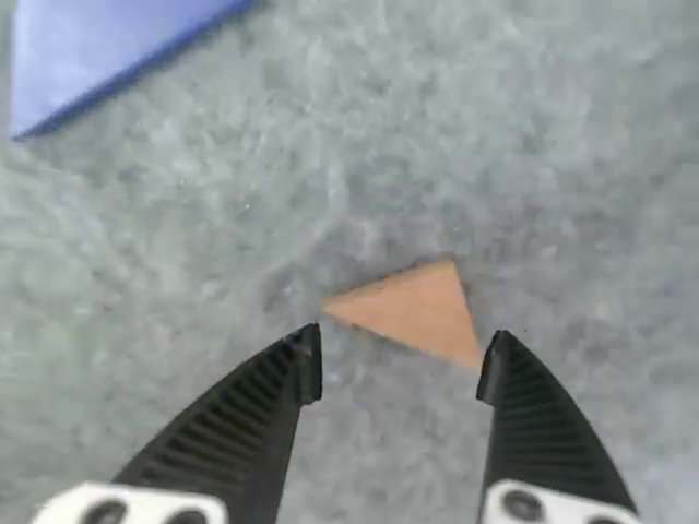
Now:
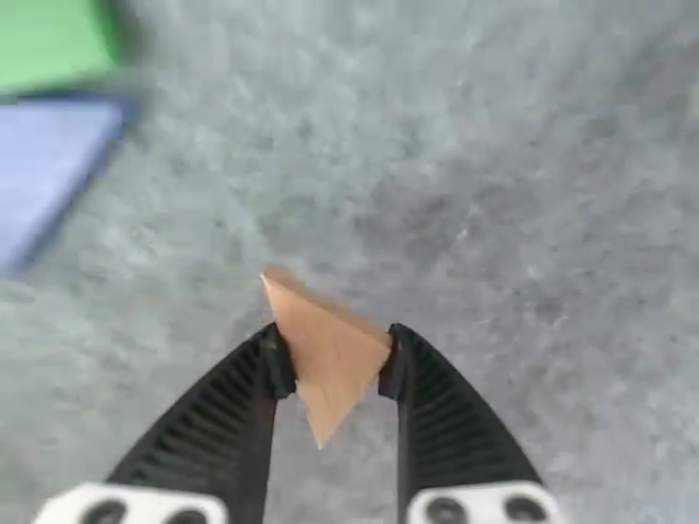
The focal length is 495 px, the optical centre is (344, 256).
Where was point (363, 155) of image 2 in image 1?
[475, 135]
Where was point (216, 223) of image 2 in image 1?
[291, 156]
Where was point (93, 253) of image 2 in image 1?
[135, 145]
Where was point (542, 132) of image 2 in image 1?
[653, 172]
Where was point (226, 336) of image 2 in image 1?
[251, 284]
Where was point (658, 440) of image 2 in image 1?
hidden
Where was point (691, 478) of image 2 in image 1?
out of view
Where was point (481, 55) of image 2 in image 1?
[632, 72]
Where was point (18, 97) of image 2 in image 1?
out of view
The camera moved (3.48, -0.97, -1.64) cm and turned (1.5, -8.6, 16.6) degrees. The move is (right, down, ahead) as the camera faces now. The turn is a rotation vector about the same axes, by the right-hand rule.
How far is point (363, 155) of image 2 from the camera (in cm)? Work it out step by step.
In image 1: (475, 135)
Lens distortion: small
Corrected for the turn = (475, 135) rotated by (-1.5, 8.6, -16.6) degrees = (515, 99)
Disparity in x = 515 - 363 = 152 px
Pixels from centre = 515 - 344 = 171 px
Depth = (focal length * move right - pixels from centre * move ahead) / disparity = (495 * 3.48 - 171 * (-1.64)) / 152 = (1722.6 - (-280.44)) / 152 = 2003.04 / 152 = 13.2 cm
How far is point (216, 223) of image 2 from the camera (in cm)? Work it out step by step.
In image 1: (291, 156)
Lens distortion: small
Corrected for the turn = (291, 156) rotated by (-1.5, 8.6, -16.6) degrees = (340, 178)
Disparity in x = 340 - 216 = 124 px
Pixels from centre = 340 - 344 = -4 px
Depth = (focal length * move right - pixels from centre * move ahead) / disparity = (495 * 3.48 - (-4) * (-1.64)) / 124 = (1722.6 - 6.56) / 124 = 1716.04 / 124 = 13.8 cm
